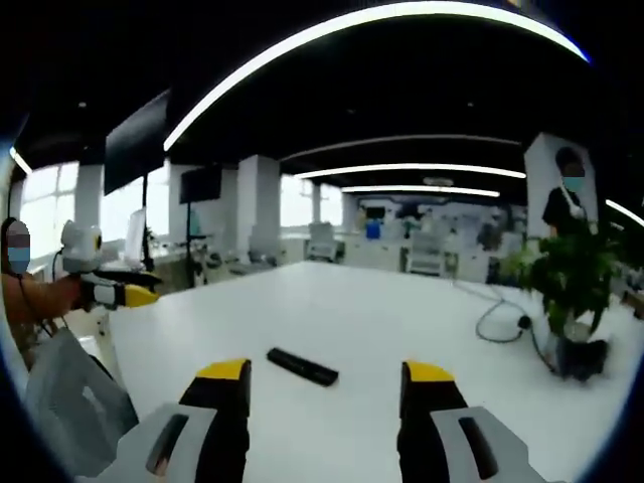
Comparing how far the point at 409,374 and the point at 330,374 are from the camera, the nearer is the point at 409,374.
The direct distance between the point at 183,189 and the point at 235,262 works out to 1.21 m.
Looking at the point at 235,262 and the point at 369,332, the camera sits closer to the point at 369,332.
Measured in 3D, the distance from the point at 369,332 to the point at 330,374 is 0.20 m.
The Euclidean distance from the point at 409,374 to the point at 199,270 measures 2.47 m.
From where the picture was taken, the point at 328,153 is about 4.24 m away.
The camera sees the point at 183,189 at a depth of 1.66 m.
